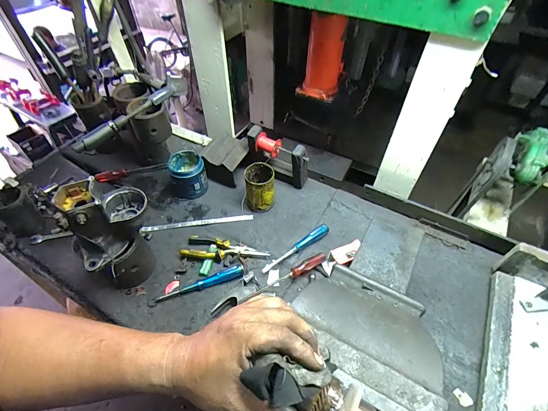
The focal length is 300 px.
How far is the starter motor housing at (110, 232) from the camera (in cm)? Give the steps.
Opposite edges: (119, 187), (119, 288)
Actual span parallel to the image plane ≈ 20.7 cm
Span in pixels = 288 − 187 = 101 px
Distance = focal length × actual span / span in pixels = 300 × 20.7 / 101 = 61.5 cm
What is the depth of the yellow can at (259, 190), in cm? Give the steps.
Opposite edges: (259, 162), (259, 212)
Actual span parallel to the image plane ≈ 13.5 cm
Span in pixels = 212 − 162 = 50 px
Distance = focal length × actual span / span in pixels = 300 × 13.5 / 50 = 81.0 cm
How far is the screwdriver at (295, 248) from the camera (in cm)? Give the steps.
Opposite edges: (264, 273), (328, 226)
Actual span parallel to the image plane ≈ 19.4 cm
Span in pixels = √((328 − 264)² + (273 − 226)²) = 79 px
Distance = focal length × actual span / span in pixels = 300 × 19.4 / 79 = 73.7 cm
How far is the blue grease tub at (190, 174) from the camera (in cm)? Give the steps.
Opposite edges: (187, 150), (187, 199)
Actual span parallel to the image plane ≈ 13.7 cm
Span in pixels = 199 − 150 = 49 px
Distance = focal length × actual span / span in pixels = 300 × 13.7 / 49 = 83.9 cm
